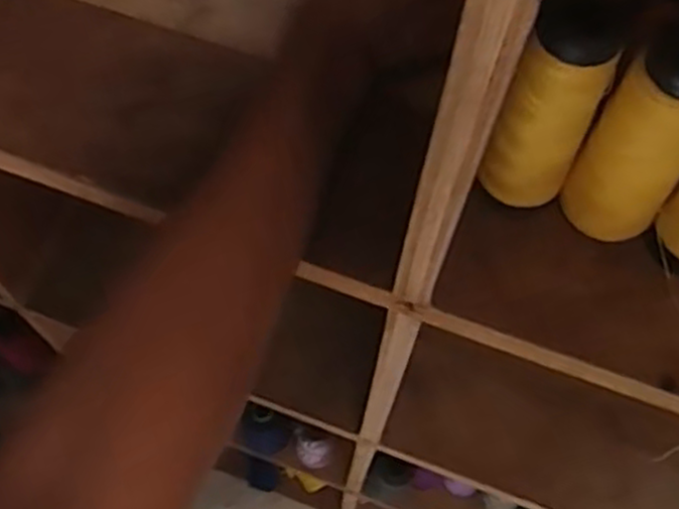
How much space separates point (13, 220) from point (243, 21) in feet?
0.797

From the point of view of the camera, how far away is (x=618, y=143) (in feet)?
1.034

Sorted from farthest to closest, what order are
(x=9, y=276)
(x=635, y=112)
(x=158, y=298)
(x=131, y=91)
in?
1. (x=9, y=276)
2. (x=131, y=91)
3. (x=635, y=112)
4. (x=158, y=298)

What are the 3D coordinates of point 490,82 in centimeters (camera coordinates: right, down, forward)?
(4.1, -4.7, 20.7)

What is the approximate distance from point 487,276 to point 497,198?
39 mm

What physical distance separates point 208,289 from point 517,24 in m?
0.140

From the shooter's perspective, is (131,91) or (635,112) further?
(131,91)

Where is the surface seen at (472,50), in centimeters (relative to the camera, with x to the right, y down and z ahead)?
(3.5, -5.3, 19.8)

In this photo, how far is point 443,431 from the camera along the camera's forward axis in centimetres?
64.6

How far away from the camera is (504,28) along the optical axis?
0.616ft

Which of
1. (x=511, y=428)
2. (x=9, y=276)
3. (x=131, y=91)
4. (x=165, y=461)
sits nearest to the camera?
(x=165, y=461)

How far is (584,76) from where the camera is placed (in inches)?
11.38

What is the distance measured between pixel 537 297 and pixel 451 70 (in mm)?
178

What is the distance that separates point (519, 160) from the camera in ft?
1.130

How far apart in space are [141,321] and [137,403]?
31 mm

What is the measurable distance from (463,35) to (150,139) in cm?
23.0

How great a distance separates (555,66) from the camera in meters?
0.288

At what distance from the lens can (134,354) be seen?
25.6 cm

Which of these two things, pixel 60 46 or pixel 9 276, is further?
pixel 9 276

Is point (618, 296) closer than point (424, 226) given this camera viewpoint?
No

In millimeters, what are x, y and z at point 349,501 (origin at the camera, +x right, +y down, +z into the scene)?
(14, 381, 1183)

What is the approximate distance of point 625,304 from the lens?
14.07 inches

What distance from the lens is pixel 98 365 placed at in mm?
256
